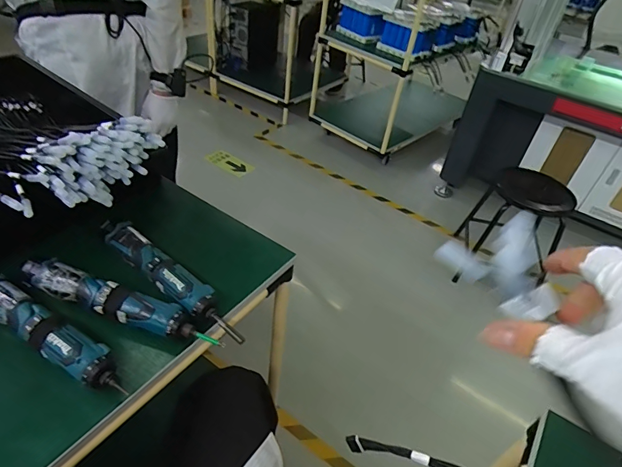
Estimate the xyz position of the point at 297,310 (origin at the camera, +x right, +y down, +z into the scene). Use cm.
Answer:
(-8.3, 45.8, 240.3)

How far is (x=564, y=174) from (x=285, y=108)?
157.2 centimetres

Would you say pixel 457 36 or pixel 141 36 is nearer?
pixel 141 36

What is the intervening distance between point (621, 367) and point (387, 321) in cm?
226.6

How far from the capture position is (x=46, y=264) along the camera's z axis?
0.57 m

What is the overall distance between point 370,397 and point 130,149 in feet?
7.75

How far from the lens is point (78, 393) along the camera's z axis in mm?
481

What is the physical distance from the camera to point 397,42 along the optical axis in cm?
210.5

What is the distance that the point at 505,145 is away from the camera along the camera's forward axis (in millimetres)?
2070

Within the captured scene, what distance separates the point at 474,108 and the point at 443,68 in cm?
29.7

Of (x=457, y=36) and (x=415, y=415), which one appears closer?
(x=457, y=36)

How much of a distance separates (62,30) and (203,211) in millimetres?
483

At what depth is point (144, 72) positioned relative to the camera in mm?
1034

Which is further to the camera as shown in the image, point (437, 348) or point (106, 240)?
point (437, 348)

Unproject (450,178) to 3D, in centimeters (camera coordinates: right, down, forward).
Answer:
(76.6, -29.9, 224.7)

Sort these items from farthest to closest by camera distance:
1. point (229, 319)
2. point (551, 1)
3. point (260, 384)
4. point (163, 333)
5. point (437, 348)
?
point (437, 348)
point (551, 1)
point (260, 384)
point (229, 319)
point (163, 333)

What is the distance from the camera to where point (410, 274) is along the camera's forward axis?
2297 millimetres

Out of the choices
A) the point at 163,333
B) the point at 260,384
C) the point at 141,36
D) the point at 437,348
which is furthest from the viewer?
the point at 437,348

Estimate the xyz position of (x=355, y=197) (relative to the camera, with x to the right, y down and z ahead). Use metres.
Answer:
(0.235, -0.188, 2.146)

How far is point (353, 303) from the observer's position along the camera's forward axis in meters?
2.40

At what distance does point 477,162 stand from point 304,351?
4.864 feet

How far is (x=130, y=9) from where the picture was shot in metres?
0.99

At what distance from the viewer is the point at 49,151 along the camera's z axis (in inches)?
19.52
